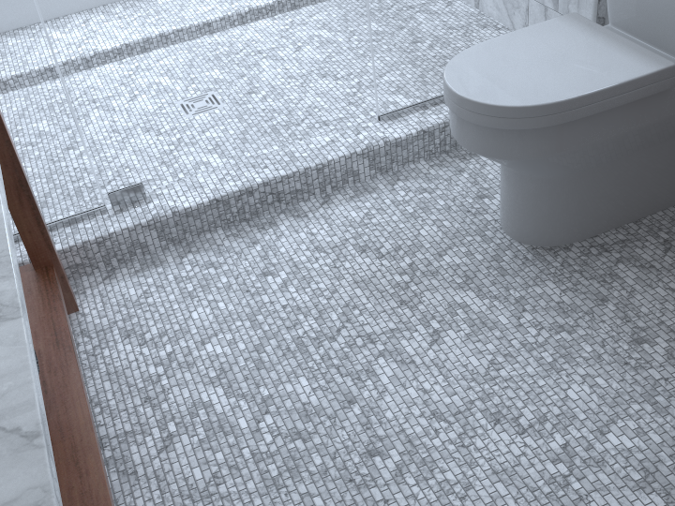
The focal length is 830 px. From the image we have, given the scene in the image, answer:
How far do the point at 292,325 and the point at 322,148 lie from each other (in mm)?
625

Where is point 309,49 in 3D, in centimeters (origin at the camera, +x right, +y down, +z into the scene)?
(-15, -109, 443)

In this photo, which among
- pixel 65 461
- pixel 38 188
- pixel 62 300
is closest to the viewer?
pixel 65 461

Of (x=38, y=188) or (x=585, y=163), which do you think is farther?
(x=38, y=188)

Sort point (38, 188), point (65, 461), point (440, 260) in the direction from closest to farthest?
point (65, 461) < point (440, 260) < point (38, 188)

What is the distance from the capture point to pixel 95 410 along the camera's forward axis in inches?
71.9

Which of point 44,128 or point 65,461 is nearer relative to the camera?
point 65,461

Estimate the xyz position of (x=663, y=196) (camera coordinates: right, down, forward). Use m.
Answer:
(0.82, -0.14, 2.13)

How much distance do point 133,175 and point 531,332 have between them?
8.32ft

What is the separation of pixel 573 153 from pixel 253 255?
85 centimetres

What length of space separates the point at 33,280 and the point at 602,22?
181 centimetres

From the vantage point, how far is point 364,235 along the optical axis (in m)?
2.21

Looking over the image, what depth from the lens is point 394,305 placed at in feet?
6.52

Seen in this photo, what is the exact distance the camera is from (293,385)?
1824mm

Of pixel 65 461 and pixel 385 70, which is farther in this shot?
pixel 385 70

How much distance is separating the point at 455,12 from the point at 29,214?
3.55 metres

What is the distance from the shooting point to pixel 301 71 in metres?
4.30

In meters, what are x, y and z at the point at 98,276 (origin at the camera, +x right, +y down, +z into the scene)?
(-0.64, 0.06, 2.20)

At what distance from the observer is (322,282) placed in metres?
2.08

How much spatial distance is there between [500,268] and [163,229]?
2.92ft

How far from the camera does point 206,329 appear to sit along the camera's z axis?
1.99 m

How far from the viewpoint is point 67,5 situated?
4.66 meters

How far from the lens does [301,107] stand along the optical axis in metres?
4.15
